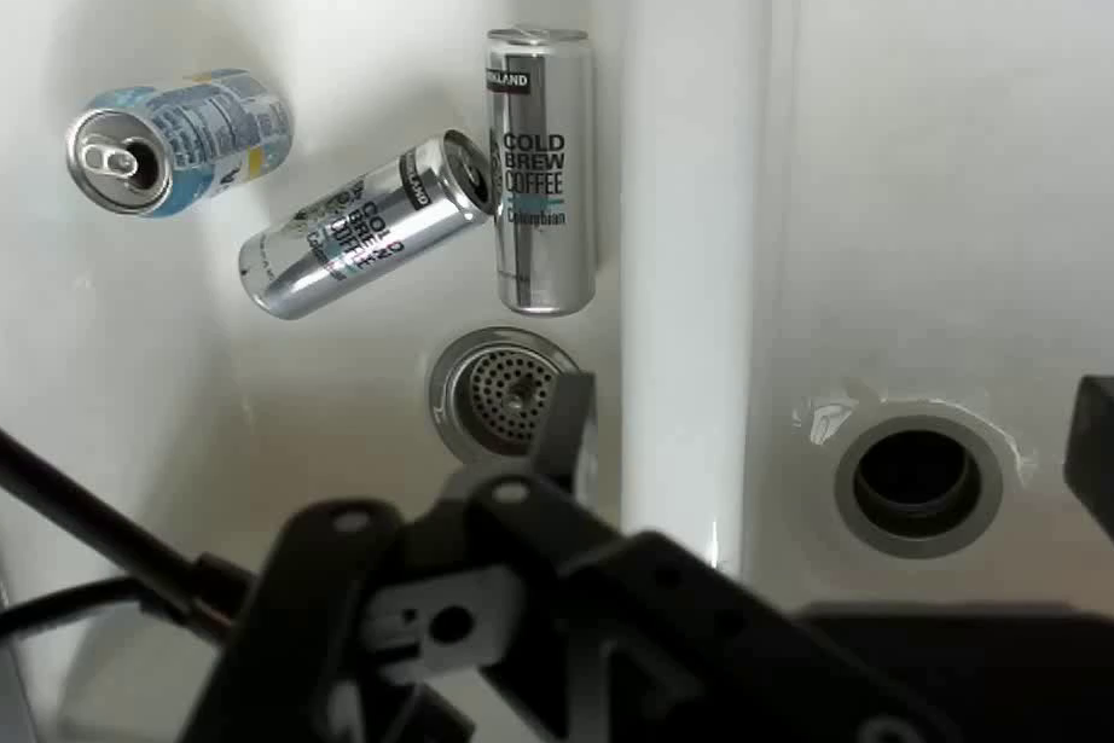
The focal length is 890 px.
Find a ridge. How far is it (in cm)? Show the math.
Pixel: (688, 237)
Opposite edges: (621, 221), (753, 225)
Size in pixels = √((753 - 621)² + (225 - 221)²) = 132 px
True size ≈ 4.9 cm
Distance from the camera = focal length × true size / size in pixels = 890 × 4.9 / 132 = 33.0 cm
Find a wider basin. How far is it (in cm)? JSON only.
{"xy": [1091, 175], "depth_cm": 54.0}
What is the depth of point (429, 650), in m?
0.12
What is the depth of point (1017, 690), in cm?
8.4
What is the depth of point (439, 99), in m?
0.53
